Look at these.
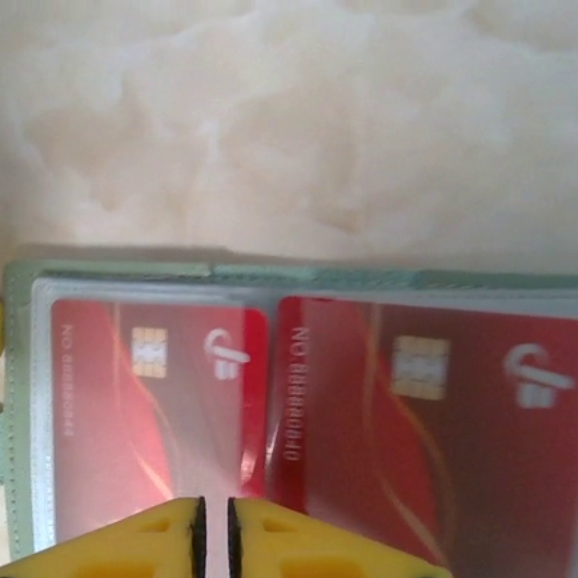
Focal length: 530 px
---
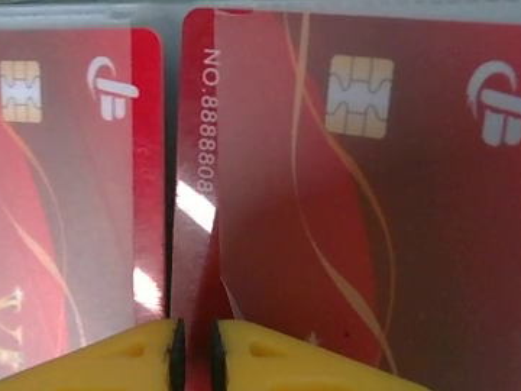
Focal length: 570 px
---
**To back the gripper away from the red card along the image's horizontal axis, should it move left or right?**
right

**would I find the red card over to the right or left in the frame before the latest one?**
left

